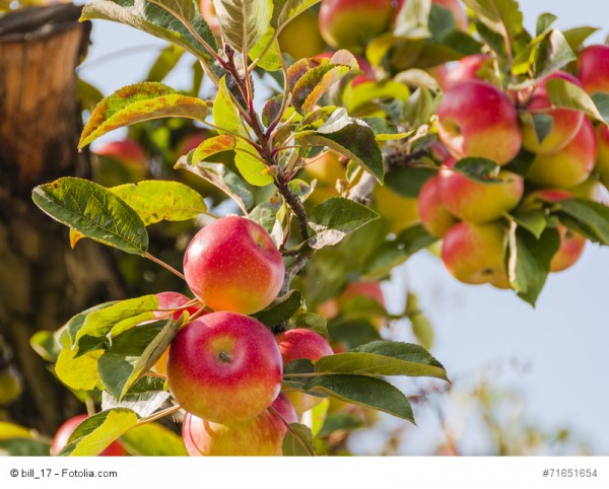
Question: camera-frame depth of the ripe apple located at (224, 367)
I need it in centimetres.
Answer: Roughly 78.6 cm from the viewpoint.

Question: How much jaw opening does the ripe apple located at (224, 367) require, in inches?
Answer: roughly 2.7 in

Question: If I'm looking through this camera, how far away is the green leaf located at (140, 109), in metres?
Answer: Maybe 0.789 m.

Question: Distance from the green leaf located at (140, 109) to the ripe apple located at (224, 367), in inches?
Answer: Best guess: 6.6 in.

